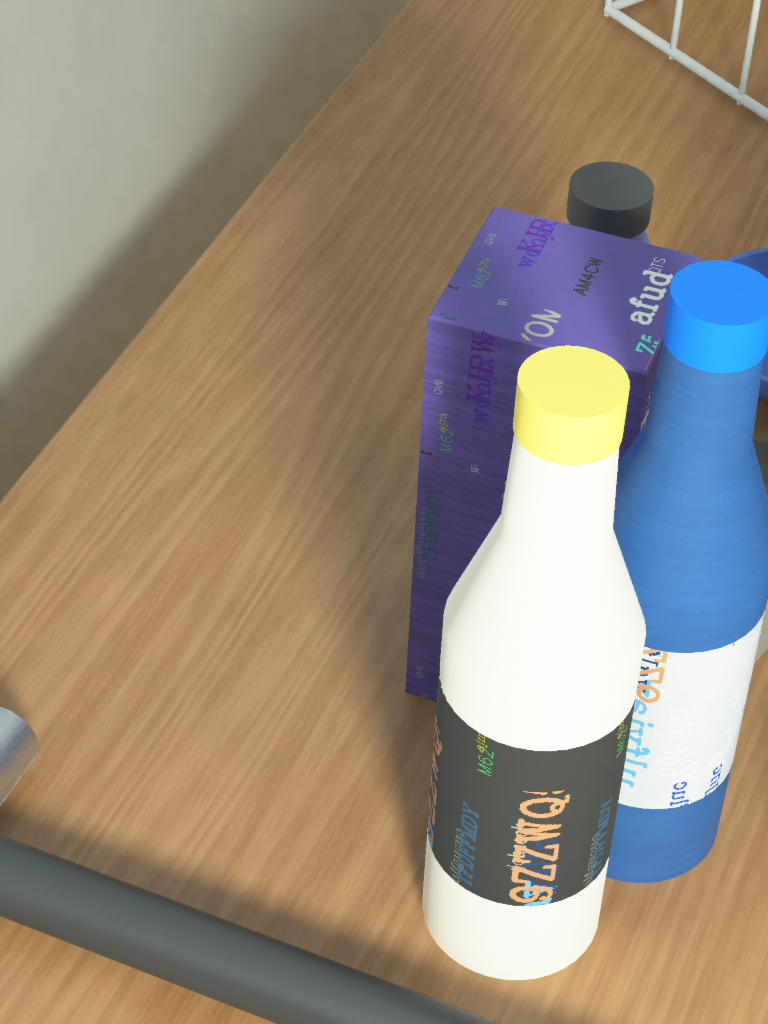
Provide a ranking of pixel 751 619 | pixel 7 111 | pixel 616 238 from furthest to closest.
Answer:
pixel 7 111 → pixel 616 238 → pixel 751 619

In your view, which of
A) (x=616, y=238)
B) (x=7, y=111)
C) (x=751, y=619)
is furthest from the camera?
(x=7, y=111)

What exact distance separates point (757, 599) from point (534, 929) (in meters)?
0.130

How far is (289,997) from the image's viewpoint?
0.695 meters

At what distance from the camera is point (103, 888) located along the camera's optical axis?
28.27 inches

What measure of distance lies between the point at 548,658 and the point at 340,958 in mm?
160

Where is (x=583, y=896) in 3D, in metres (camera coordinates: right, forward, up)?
(0.064, 0.709, -0.123)

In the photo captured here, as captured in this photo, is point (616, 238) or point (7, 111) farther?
point (7, 111)

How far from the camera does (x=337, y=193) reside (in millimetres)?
1050

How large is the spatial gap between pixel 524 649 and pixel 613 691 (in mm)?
32

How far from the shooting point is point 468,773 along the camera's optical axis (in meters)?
0.669

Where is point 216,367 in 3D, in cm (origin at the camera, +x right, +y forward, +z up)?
(-7.2, 95.3, 6.2)

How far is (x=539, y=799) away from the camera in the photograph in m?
0.664

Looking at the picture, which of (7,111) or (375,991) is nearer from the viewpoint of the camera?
(375,991)

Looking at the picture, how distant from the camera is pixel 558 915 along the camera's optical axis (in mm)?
708

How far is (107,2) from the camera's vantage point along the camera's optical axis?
1030mm

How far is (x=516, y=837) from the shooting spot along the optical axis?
2.222 feet

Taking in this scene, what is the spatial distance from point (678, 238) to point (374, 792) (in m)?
0.365

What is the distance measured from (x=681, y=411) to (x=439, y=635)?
0.183 m

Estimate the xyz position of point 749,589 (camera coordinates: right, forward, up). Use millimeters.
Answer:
(111, 670, -23)

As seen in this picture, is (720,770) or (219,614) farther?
(219,614)

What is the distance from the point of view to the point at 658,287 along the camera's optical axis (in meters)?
0.712

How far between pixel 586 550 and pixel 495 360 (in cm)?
10.4
